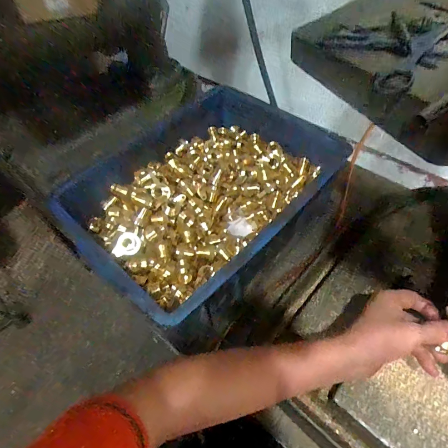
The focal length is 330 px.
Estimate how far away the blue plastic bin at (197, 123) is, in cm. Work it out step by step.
Opposite edges: (101, 277), (287, 111)
True size ≈ 42.2 cm
Apparent size = sqrt((287 - 101)^2 + (277 - 111)^2) = 249 px
Depth = focal length * true size / apparent size = 330 * 42.2 / 249 = 55.9 cm
